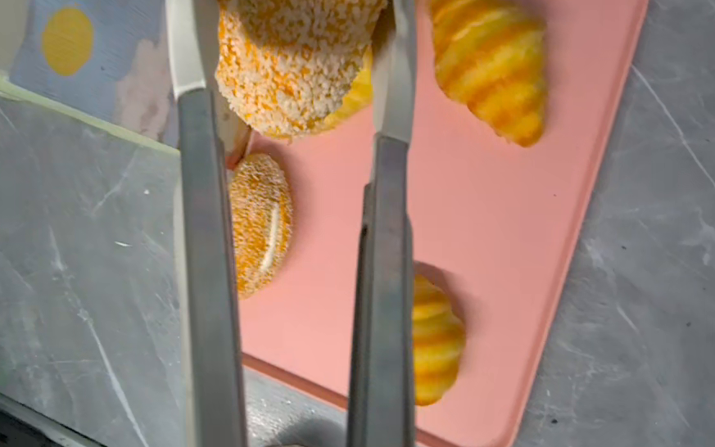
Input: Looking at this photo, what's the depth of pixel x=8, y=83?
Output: 23.0 cm
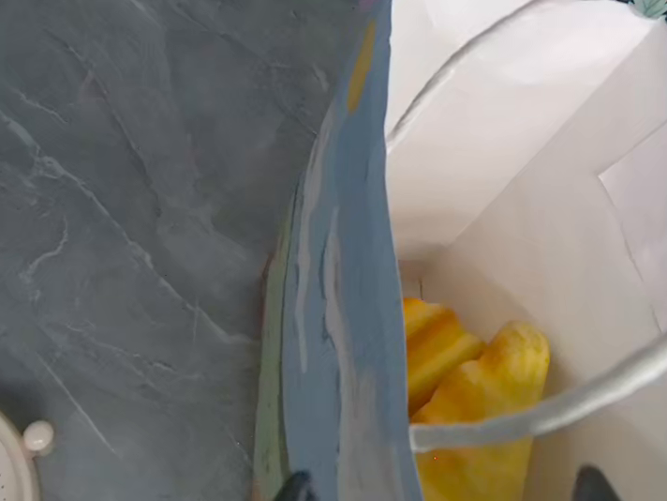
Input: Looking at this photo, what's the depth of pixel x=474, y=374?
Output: 28.2 cm
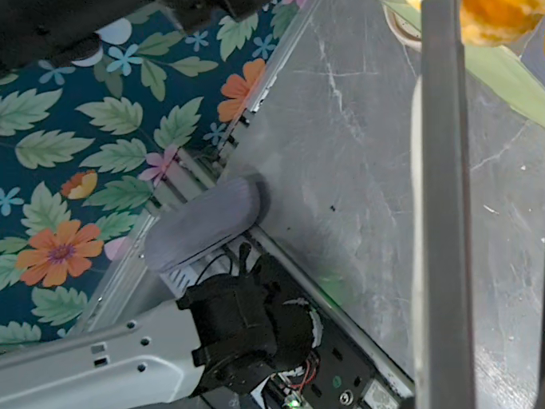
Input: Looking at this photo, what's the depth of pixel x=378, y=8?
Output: 64.9 cm
